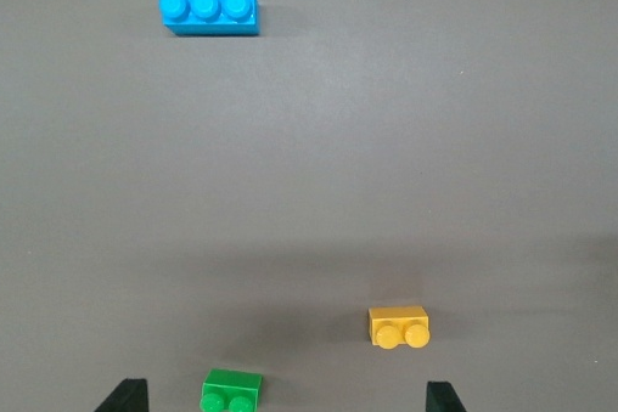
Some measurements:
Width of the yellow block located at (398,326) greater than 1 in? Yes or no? yes
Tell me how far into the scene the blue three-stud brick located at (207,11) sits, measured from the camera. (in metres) 0.467 m
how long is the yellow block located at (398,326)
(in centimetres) 6.5 cm
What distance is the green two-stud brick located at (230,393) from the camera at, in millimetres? 527 mm
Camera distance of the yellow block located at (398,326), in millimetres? 517 mm
